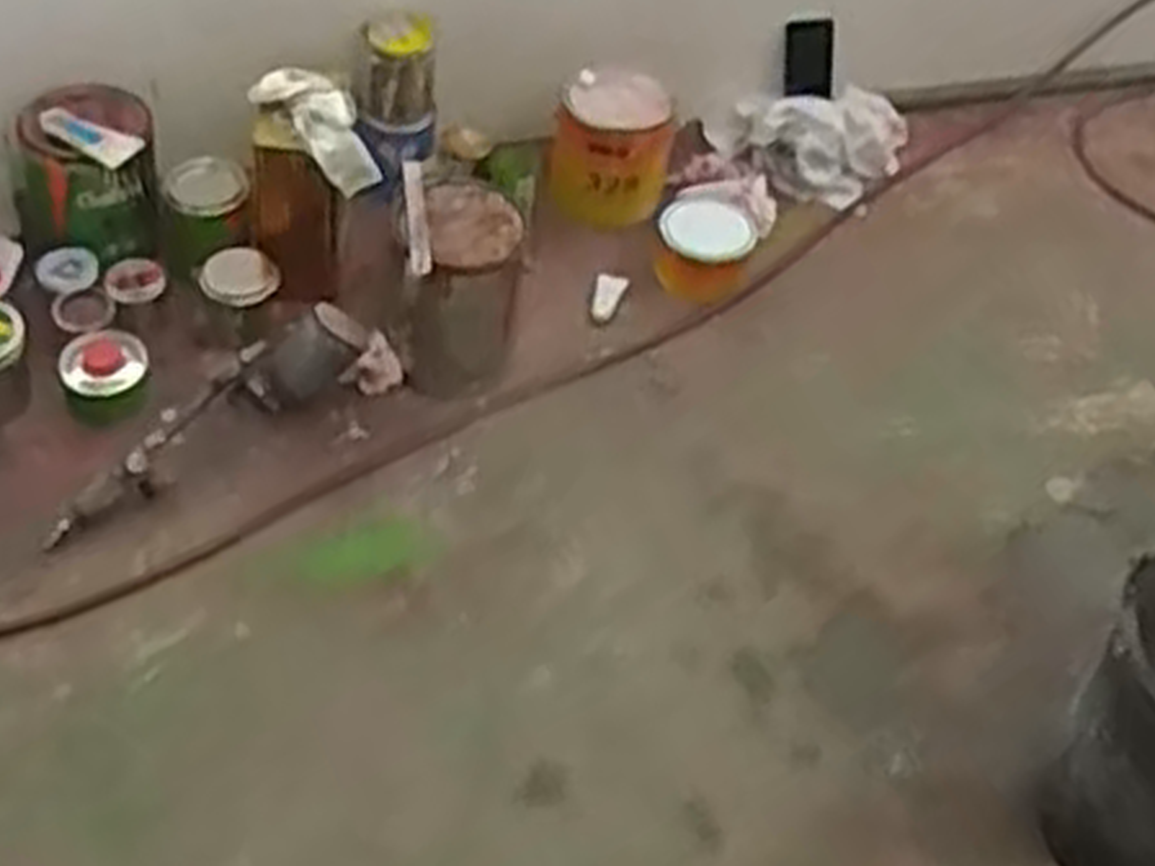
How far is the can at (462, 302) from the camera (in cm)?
180.7
